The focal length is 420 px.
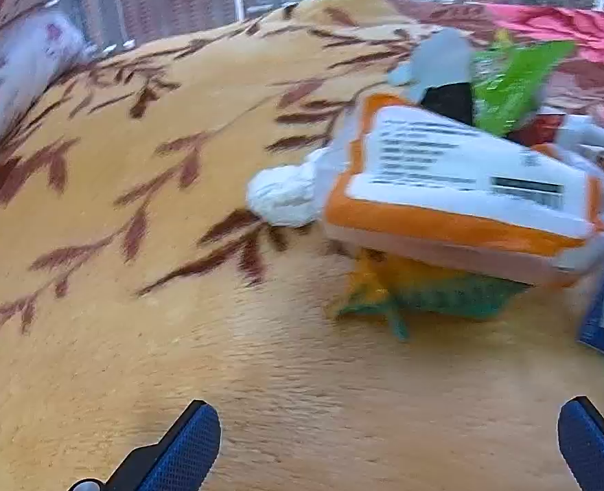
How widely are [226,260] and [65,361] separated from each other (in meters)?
0.098

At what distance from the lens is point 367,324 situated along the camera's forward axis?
17.1cm

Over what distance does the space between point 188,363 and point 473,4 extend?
0.643 metres

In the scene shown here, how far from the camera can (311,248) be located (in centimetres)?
22.3

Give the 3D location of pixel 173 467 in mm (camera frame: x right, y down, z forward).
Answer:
(-32, 49, 84)

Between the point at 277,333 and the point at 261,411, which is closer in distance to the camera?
the point at 261,411

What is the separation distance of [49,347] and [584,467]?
0.225m

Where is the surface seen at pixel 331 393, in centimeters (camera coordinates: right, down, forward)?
(1.0, 5.4, 14.9)

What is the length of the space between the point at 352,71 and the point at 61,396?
36.5cm

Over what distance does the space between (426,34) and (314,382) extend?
1.531 ft

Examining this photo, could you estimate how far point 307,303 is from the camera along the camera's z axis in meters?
0.187

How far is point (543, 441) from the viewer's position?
0.378ft

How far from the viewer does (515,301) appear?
0.166 metres

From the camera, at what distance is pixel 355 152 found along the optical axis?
0.174m

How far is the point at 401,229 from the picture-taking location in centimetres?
14.7

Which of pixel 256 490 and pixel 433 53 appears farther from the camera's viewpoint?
pixel 433 53

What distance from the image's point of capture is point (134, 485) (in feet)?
0.239

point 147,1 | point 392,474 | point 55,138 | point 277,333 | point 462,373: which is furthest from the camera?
point 147,1

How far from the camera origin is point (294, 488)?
4.85 inches

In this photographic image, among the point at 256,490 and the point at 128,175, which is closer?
the point at 256,490

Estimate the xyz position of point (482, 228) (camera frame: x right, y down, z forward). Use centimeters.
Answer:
(6.3, -0.7, 14.0)

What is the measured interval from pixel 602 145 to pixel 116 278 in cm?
34.7

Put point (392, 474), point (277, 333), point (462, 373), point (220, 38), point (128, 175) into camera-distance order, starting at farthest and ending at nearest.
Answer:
point (220, 38), point (128, 175), point (277, 333), point (462, 373), point (392, 474)
